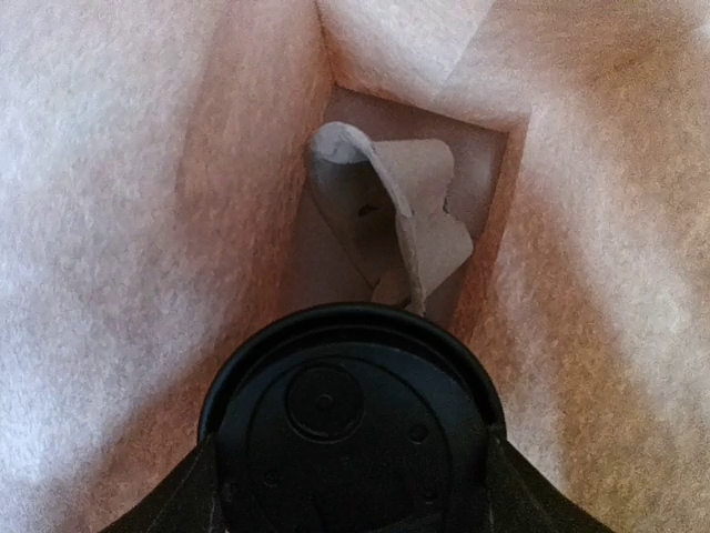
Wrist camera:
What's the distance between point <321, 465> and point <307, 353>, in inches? 1.0 inches
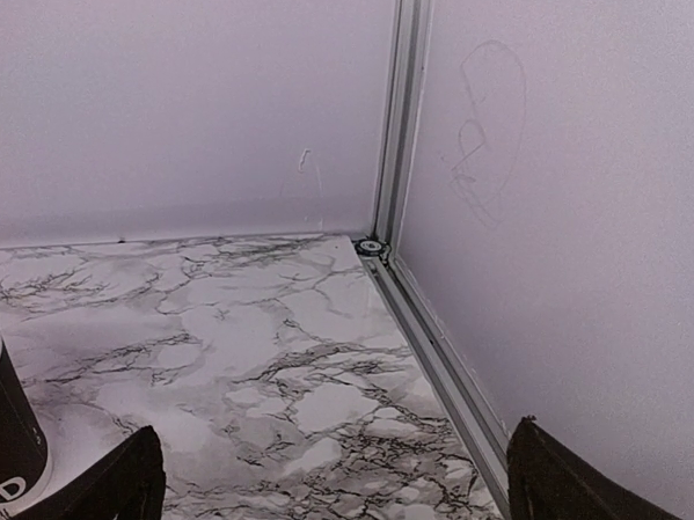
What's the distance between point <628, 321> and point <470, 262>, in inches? 7.1 inches
